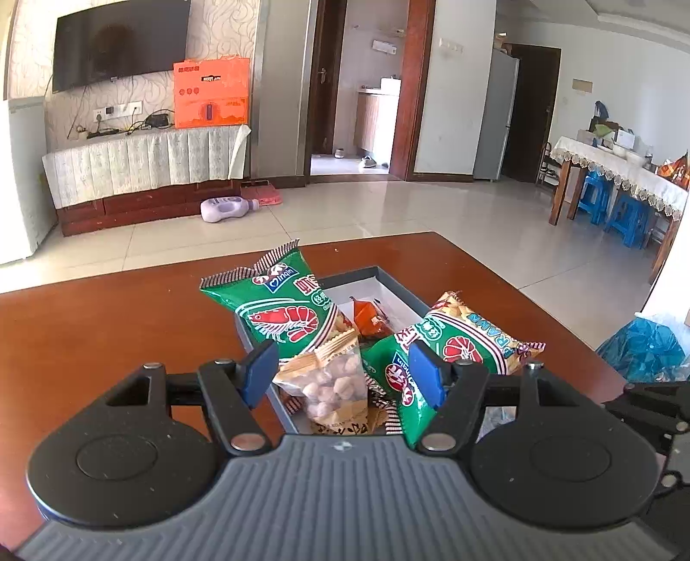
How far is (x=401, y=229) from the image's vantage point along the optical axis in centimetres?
179.8

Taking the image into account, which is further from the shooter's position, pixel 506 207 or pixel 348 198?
pixel 506 207

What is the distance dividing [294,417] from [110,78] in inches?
86.18

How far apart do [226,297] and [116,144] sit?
65.82 inches

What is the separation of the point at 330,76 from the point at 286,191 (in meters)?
1.894

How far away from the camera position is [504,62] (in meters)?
2.606

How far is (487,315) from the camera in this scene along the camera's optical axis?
383 mm

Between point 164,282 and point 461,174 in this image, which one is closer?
point 164,282

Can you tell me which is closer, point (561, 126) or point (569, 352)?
point (569, 352)

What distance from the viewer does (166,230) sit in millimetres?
1518

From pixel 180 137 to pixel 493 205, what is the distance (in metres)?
2.375

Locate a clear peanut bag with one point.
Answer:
(332,383)

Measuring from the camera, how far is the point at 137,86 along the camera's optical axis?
147.3cm

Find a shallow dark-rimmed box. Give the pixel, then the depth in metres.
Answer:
(353, 275), 0.363 metres

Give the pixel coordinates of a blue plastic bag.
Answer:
(647, 350)

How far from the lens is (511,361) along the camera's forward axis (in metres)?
0.201

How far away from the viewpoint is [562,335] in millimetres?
355

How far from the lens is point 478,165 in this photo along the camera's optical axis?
10.324ft

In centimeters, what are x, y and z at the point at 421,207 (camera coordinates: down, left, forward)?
(-44.1, -53.1, 219.5)

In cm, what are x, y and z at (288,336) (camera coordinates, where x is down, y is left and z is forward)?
(4.7, 4.1, 22.8)

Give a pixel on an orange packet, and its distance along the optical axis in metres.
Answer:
[368,319], 0.291 metres
